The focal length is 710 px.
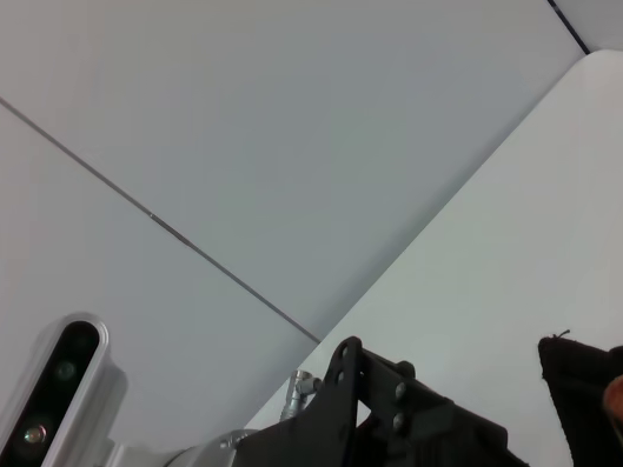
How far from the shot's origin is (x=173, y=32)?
0.58 metres

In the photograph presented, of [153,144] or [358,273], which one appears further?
[358,273]

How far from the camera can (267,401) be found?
696mm

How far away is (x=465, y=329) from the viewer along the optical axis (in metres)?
0.56

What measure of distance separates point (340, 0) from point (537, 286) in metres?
0.29

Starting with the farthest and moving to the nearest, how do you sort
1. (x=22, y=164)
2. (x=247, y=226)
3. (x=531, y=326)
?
(x=247, y=226) > (x=22, y=164) > (x=531, y=326)

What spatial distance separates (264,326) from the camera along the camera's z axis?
0.70 metres

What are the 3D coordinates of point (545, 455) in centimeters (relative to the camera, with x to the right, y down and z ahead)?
(14.5, 13.8, 43.8)

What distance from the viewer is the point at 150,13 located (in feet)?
1.86

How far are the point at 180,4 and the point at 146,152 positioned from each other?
0.403ft

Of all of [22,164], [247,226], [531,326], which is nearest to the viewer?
[531,326]

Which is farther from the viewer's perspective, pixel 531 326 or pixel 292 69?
pixel 292 69

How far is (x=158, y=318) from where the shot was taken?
65.8cm

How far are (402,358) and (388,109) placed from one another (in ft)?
0.74

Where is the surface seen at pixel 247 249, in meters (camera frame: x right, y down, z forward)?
(-0.059, 0.015, 0.663)

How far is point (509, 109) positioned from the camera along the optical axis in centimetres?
69.1

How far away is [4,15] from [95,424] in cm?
38.4

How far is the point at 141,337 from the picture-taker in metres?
0.66

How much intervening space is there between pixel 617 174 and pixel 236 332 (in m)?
0.37

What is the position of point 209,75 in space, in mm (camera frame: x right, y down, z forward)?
(-85, -131, 597)

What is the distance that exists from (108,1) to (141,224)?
182mm

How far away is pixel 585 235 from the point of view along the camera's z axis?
0.53 m

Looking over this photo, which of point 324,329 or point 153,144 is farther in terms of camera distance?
point 324,329
